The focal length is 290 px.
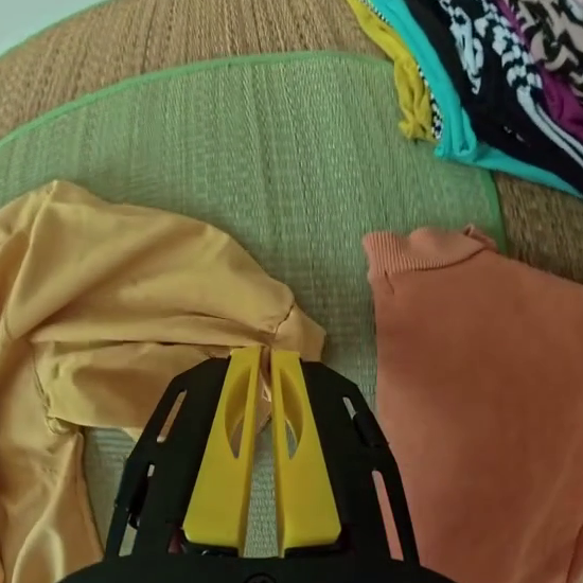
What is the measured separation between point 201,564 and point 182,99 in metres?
0.333

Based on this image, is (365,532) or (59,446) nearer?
(365,532)

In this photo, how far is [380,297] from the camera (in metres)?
0.188

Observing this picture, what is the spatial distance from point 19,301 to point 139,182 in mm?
145

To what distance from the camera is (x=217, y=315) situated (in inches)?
7.88

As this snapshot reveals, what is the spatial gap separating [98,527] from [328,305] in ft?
0.951

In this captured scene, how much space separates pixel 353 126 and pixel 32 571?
54.3cm

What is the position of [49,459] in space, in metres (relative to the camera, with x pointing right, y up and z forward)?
(-0.221, -0.141, 0.179)

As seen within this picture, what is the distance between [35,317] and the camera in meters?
0.186

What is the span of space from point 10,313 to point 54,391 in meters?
0.081

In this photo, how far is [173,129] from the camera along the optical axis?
0.244 metres

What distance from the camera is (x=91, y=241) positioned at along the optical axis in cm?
20.0

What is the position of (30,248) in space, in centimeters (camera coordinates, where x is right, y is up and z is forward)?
(-21.4, 5.0, 18.9)

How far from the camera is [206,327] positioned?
0.645 ft

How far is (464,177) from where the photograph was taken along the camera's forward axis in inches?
9.61

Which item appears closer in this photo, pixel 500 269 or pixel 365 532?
pixel 365 532

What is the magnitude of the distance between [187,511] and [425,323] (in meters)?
0.166

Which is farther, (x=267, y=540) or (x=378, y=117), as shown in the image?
(x=378, y=117)

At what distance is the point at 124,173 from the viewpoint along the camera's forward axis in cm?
23.6

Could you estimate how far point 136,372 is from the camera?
0.189 metres

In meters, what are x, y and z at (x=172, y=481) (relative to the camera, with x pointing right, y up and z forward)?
(-0.029, -0.045, 0.057)
